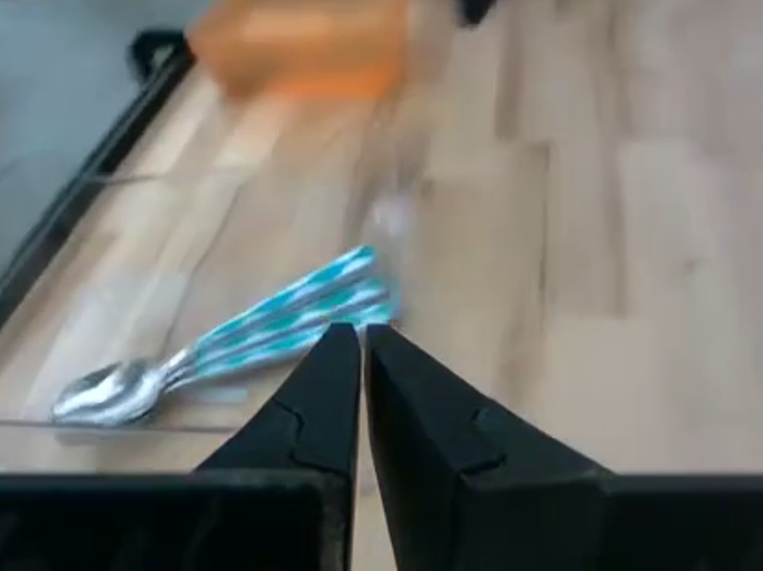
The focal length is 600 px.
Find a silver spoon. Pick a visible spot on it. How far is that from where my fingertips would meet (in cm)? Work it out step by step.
Where the fingertips would meet: at (362, 348), depth ≈ 11.0 cm
Silver spoon: at (266, 337), depth ≈ 34.9 cm
Forward = object depth − fingertip depth = 34.9 − 11.0 = 23.9 cm
Right of the fingertips ≈ -3.3 cm
Down from the fingertips ≈ 3.5 cm
Total distance = √(forward² + right² + down²) = √(23.9² + (-3.3)² + 3.5²) = 24.4 cm
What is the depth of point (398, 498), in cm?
8.1
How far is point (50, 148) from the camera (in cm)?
232.0
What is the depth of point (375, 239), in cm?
41.0
